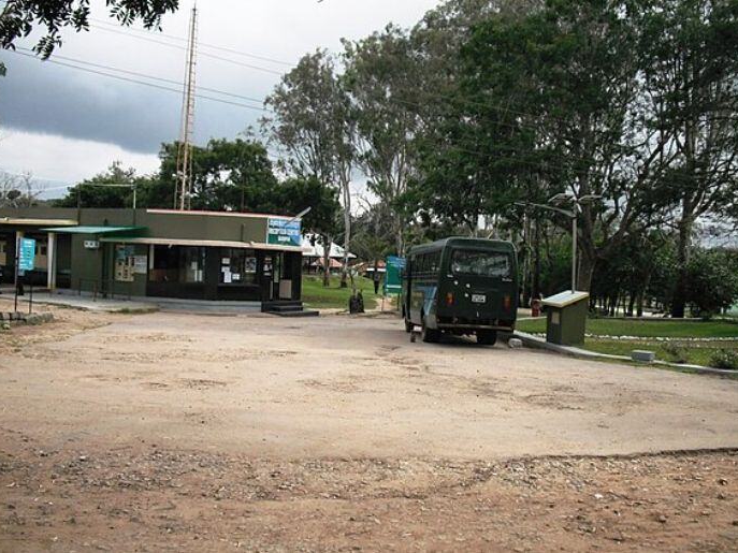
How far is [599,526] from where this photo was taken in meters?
5.70

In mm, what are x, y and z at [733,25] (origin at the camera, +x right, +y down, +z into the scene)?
(13830, -9549, 29725)

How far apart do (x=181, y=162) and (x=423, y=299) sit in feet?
113

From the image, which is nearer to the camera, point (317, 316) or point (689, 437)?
point (689, 437)

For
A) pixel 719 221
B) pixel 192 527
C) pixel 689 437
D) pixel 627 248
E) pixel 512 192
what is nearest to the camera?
pixel 192 527

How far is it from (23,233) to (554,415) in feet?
129

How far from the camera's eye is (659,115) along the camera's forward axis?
32.6 metres

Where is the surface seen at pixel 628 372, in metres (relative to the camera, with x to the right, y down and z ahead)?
(5.39, 1.98, 16.20)

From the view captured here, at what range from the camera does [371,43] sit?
4735 centimetres

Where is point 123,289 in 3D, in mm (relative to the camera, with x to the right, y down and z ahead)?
(-11533, 604, 36227)

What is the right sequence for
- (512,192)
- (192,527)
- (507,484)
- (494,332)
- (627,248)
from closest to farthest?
1. (192,527)
2. (507,484)
3. (494,332)
4. (512,192)
5. (627,248)

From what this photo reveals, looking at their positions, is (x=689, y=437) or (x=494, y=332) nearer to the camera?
(x=689, y=437)

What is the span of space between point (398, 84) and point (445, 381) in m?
36.4

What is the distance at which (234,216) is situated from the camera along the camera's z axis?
34471 mm

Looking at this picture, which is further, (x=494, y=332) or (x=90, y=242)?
(x=90, y=242)

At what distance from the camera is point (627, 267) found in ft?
166

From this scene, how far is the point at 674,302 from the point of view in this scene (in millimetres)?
44627

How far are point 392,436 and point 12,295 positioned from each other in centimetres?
3164

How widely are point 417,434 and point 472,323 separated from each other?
13034 millimetres

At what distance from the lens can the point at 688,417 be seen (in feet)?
34.7

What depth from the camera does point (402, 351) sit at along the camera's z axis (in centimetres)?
1931

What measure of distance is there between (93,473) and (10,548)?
1685 millimetres

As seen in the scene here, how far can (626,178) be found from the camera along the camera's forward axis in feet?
114
